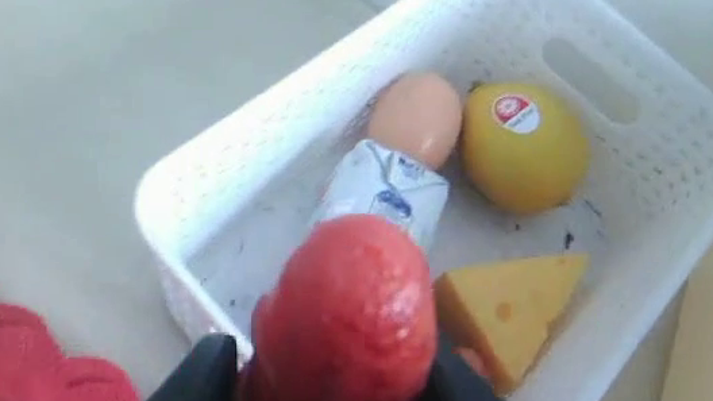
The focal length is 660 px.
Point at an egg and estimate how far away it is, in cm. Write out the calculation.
Position in the image: (417, 116)
Endpoints: (380, 94), (459, 133)
Apparent size = sqrt((459 - 380)^2 + (133 - 94)^2) = 88 px
True size: about 4.0 cm
Distance from the camera = focal length * true size / apparent size = 660 * 4.0 / 88 = 30.0 cm
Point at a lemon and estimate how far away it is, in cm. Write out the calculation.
Position in the image: (523, 147)
Endpoints: (525, 84), (525, 214)
Apparent size = 214 - 84 = 130 px
True size: about 6.0 cm
Distance from the camera = focal length * true size / apparent size = 660 * 6.0 / 130 = 30.5 cm
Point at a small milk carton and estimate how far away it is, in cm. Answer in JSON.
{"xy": [384, 192], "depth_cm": 26.4}
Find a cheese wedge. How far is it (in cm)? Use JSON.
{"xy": [504, 312], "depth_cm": 27.0}
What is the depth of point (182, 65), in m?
0.33
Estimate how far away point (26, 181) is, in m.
0.29
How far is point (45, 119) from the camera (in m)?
0.30
